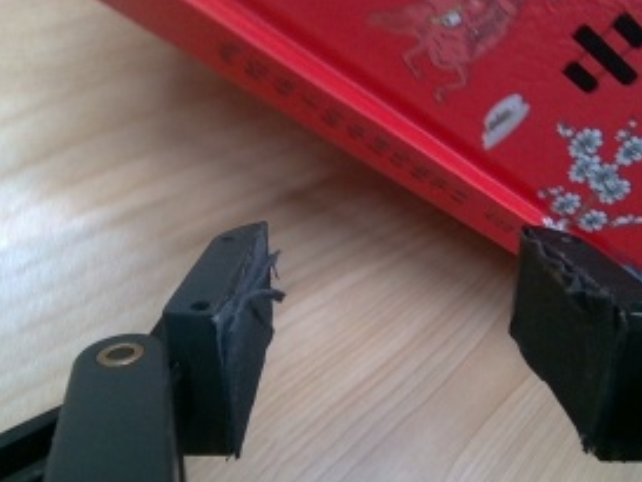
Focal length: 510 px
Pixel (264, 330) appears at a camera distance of 93 mm.
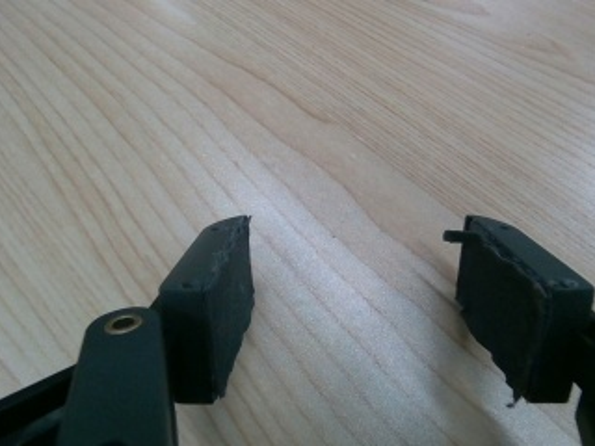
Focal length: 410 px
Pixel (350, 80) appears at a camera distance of 151 mm.
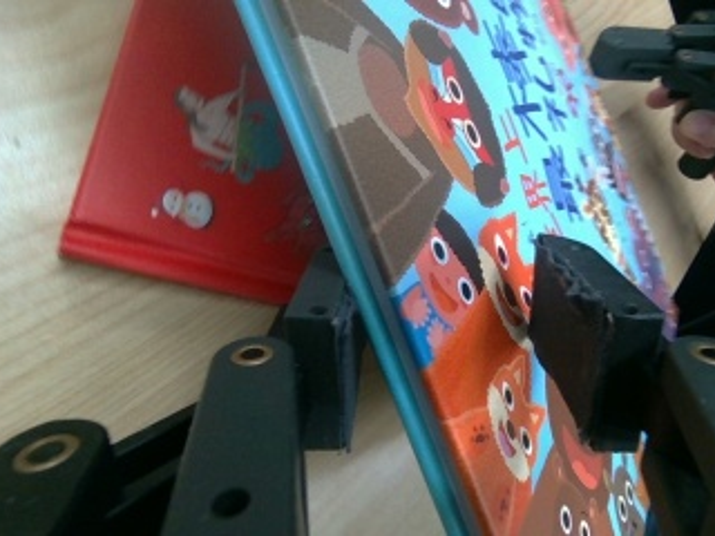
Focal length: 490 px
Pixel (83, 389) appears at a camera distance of 129 mm.
